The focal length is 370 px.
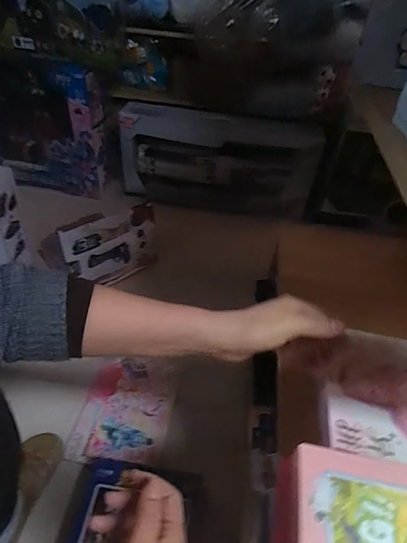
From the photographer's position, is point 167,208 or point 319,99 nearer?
point 319,99

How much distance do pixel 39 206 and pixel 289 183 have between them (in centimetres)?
96.5

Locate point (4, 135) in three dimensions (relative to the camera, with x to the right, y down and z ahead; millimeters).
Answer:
(-828, -564, 1547)

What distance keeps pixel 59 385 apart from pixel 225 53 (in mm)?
1102

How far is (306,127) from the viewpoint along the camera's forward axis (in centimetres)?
124.3

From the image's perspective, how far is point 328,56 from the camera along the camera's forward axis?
120.2 cm

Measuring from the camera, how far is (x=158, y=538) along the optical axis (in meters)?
0.28

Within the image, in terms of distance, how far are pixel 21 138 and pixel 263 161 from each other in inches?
38.73

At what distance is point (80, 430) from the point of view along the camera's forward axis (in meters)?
0.85

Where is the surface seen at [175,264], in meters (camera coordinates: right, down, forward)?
(-0.126, -0.029, 1.648)

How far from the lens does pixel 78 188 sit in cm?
154.9

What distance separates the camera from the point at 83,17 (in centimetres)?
110.3

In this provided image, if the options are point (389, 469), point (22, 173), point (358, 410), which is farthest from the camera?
point (22, 173)

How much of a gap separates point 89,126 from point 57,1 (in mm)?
374

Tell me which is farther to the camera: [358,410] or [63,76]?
[63,76]

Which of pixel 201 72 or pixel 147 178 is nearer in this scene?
pixel 201 72

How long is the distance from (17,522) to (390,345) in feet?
2.41

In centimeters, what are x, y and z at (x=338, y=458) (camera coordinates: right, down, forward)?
(10.1, 14.1, 28.1)

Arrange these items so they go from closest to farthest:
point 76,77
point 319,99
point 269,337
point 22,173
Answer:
1. point 269,337
2. point 76,77
3. point 319,99
4. point 22,173

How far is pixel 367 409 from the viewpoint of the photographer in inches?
15.29

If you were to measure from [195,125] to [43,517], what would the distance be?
3.968 ft

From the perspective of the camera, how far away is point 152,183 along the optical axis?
5.099 ft

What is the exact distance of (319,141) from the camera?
1270 mm
